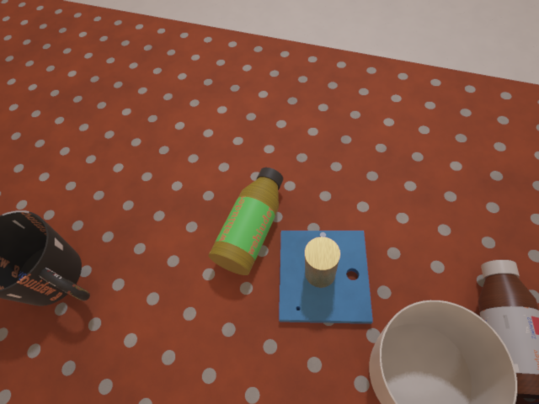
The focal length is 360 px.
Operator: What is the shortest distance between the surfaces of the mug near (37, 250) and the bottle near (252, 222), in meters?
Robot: 0.12 m
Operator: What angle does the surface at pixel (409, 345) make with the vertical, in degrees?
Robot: 90°
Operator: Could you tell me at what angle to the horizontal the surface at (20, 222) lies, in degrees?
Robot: 85°
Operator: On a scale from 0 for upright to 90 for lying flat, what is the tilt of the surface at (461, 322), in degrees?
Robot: 2°
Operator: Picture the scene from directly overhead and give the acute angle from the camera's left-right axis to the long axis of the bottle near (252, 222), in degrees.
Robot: 67°
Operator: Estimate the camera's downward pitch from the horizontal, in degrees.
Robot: 60°
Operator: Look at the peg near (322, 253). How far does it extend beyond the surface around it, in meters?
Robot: 0.06 m
